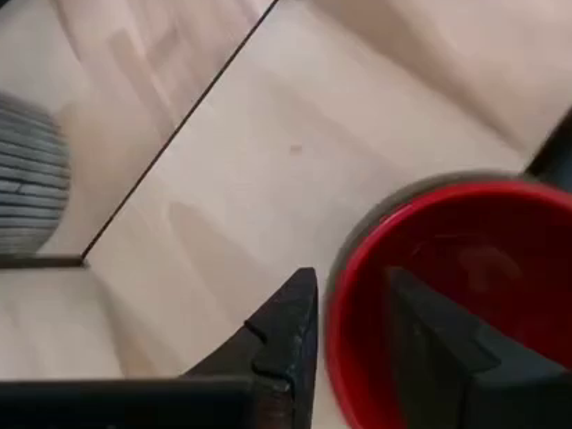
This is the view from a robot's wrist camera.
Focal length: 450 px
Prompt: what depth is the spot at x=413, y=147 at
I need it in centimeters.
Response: 22.3cm.

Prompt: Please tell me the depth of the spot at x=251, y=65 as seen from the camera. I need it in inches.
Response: 10.0in.

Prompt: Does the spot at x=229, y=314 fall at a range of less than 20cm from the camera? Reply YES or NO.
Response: NO.

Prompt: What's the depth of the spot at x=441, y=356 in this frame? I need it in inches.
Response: 2.7in.

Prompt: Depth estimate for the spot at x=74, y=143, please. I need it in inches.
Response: 13.4in.

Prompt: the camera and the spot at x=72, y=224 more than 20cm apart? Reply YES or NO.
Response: YES.

